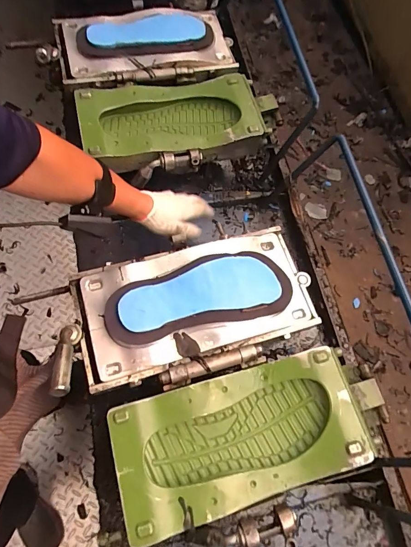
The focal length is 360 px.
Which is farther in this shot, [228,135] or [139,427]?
[228,135]

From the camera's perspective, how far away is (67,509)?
123.9cm

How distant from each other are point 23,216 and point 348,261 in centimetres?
149.7

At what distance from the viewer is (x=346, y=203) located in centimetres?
101.3

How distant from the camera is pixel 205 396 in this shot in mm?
544

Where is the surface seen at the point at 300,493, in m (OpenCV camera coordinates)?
(0.166, 0.386, 0.636)

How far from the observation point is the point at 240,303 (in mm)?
569

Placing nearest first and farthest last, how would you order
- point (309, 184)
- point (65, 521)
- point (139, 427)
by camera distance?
point (139, 427) < point (309, 184) < point (65, 521)

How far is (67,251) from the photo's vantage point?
1631 millimetres

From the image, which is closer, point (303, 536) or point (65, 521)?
point (303, 536)

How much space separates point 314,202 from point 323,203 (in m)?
0.026

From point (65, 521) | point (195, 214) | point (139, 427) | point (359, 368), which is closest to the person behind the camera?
point (139, 427)

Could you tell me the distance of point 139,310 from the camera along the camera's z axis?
1.840 ft

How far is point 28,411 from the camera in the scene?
643 millimetres

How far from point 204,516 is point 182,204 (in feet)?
1.637

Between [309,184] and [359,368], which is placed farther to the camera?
[309,184]

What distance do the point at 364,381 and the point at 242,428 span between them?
8.12 inches

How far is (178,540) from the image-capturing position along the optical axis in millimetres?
608

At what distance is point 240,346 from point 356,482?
0.347 metres

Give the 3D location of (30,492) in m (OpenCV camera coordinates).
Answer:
(-0.546, 0.685, 1.133)

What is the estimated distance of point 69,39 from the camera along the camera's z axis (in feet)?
2.890

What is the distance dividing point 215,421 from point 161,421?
0.300 ft

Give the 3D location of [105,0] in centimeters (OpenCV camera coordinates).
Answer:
(-29.0, -78.9, 104.0)
